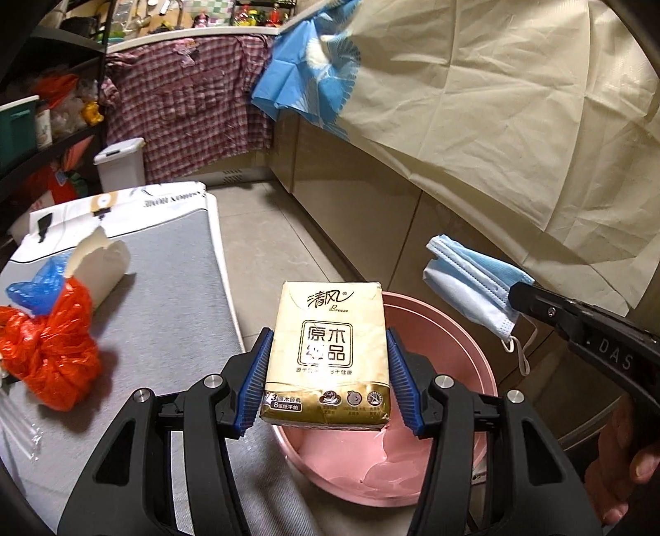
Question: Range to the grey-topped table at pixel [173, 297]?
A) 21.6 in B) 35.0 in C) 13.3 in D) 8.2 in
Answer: D) 8.2 in

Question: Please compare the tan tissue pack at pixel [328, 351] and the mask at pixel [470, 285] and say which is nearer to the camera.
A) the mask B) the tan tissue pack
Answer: B) the tan tissue pack

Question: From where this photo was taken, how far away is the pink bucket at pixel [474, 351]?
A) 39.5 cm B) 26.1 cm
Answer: B) 26.1 cm

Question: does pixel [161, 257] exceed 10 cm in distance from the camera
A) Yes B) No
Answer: A) Yes

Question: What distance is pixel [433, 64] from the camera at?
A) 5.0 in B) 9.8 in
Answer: B) 9.8 in

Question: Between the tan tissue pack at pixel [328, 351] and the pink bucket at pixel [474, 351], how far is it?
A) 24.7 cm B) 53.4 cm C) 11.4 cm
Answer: A) 24.7 cm

